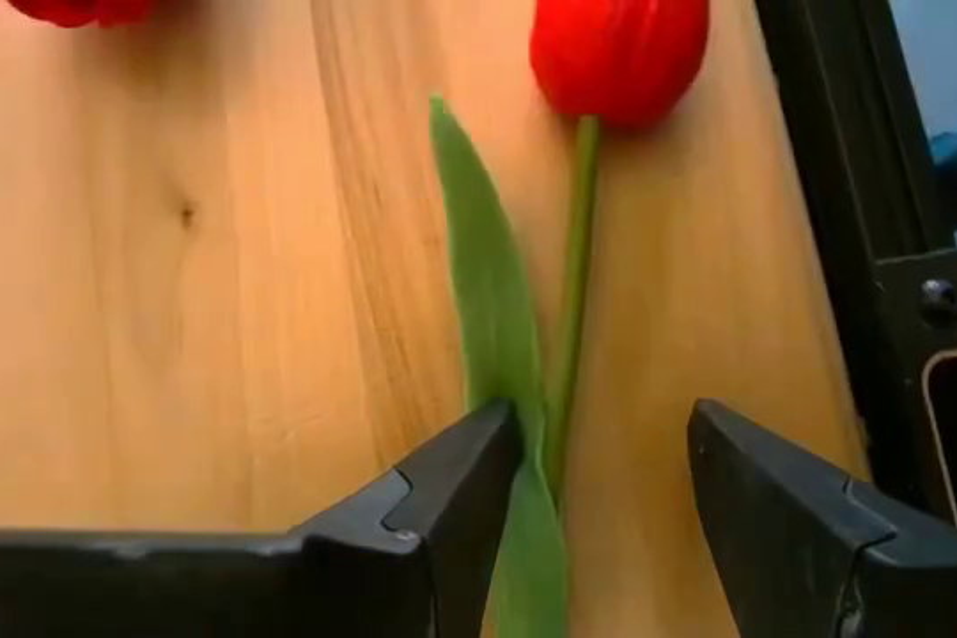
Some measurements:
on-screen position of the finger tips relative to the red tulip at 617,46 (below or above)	below
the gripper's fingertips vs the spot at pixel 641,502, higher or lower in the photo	higher
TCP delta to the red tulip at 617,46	right 0.2 in, up 2.6 in, forward 0.4 in
